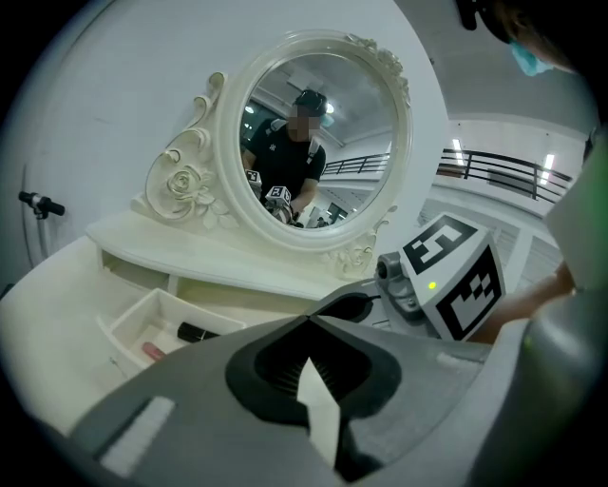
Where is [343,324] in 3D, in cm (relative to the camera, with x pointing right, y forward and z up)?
(2.6, 8.9, -5.5)

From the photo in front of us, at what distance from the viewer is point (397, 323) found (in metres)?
0.090

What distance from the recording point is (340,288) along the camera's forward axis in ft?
0.565

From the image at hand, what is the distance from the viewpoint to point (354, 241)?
43.8 centimetres

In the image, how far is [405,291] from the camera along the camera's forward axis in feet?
0.318

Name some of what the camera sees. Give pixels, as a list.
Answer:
- large oval mirror [318, 143]

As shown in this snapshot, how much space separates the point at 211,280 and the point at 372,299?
0.220m

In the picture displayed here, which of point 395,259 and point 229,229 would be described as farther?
point 229,229

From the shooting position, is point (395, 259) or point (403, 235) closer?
point (395, 259)

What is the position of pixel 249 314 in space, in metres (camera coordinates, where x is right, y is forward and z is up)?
(-0.118, 0.273, -0.146)

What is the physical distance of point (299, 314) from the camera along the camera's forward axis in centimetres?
35.3

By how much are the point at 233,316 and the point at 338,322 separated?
0.785 feet

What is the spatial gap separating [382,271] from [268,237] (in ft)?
0.814

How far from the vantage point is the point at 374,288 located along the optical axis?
0.140 metres

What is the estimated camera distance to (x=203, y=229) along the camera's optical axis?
0.263 m

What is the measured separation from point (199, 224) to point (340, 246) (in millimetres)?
358

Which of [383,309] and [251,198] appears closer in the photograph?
[383,309]

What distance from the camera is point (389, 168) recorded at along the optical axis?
16.31 inches
